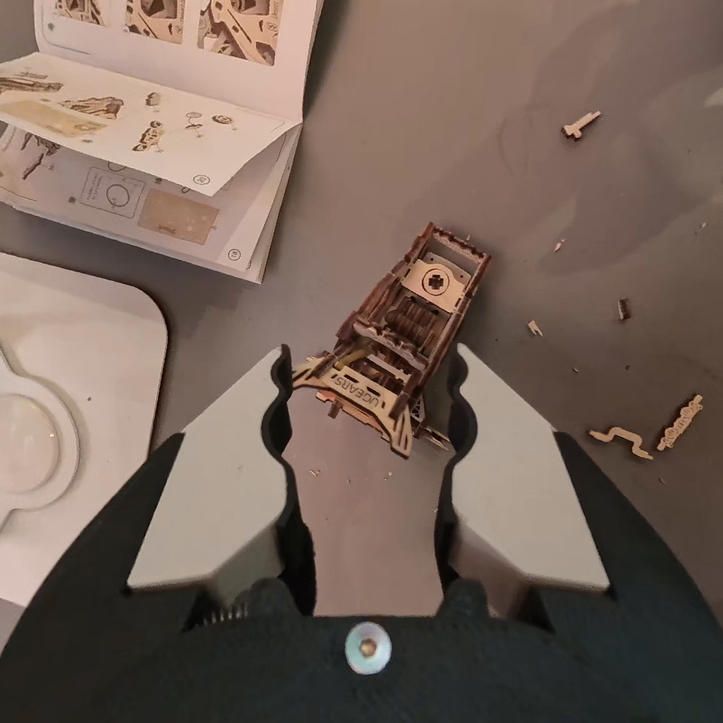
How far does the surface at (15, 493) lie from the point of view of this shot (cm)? Approximately 23.9 centimetres.
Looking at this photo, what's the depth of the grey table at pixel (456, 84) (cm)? Its depth is about 19.9 centimetres.
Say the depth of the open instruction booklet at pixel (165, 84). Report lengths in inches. Roughly 8.8 inches from the viewpoint.
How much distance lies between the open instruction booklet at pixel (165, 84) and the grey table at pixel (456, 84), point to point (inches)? It comes to 6.2 inches.
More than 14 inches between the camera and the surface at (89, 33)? Nope.
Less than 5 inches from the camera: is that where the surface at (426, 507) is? Nope.
